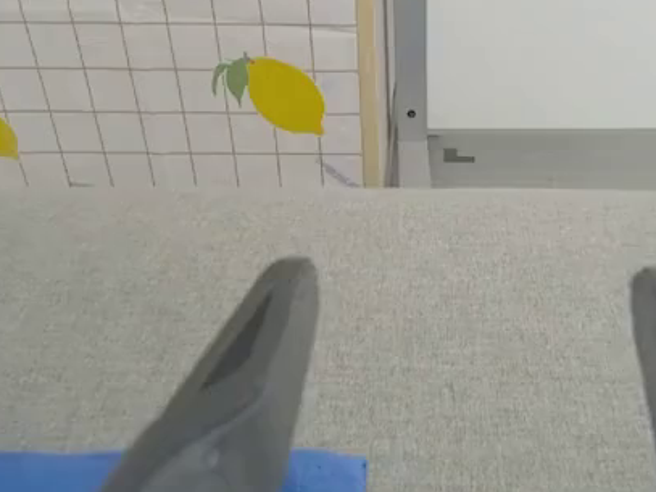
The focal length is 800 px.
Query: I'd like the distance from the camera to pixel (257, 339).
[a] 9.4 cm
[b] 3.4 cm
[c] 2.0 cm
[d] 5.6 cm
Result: [a] 9.4 cm
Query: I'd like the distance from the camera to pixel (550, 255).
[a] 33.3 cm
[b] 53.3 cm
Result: [a] 33.3 cm
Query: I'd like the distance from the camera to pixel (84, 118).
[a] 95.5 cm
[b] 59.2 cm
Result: [a] 95.5 cm
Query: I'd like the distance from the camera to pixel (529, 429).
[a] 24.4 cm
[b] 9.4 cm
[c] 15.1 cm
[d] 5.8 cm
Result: [a] 24.4 cm
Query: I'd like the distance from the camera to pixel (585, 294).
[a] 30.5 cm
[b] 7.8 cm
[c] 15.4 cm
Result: [a] 30.5 cm
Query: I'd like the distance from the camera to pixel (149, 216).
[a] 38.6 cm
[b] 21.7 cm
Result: [a] 38.6 cm
